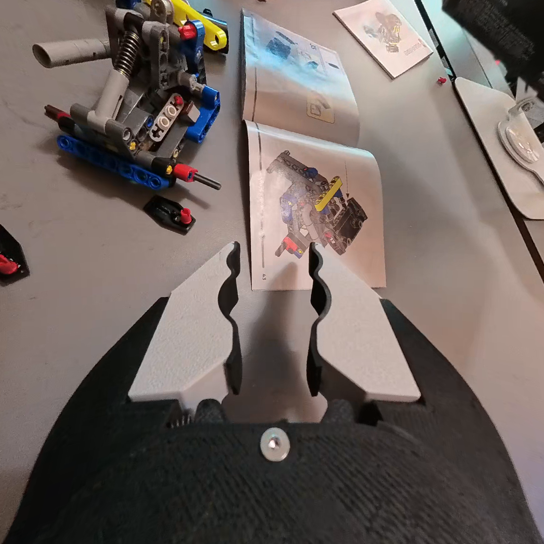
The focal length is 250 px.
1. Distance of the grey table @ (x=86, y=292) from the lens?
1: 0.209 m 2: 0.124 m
2
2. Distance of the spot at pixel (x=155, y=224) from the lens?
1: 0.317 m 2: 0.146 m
2
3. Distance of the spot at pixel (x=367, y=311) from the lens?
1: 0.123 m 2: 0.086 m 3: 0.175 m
2
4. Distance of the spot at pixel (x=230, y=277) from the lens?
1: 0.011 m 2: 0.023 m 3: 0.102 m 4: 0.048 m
3
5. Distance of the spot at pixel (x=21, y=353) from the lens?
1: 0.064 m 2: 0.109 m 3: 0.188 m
2
